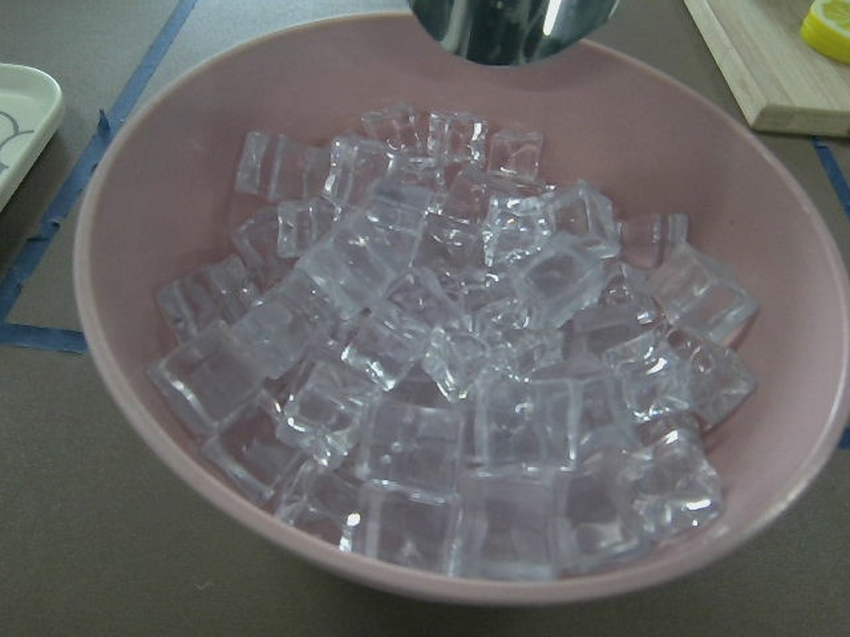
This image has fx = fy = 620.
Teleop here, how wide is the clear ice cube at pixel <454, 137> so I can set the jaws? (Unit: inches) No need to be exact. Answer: For the clear ice cube at pixel <454, 137>, the width is 1in.
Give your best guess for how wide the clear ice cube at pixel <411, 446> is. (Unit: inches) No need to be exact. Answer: For the clear ice cube at pixel <411, 446>, the width is 1in.
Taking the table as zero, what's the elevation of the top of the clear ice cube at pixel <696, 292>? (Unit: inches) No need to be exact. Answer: The top of the clear ice cube at pixel <696, 292> is 3in above the table.
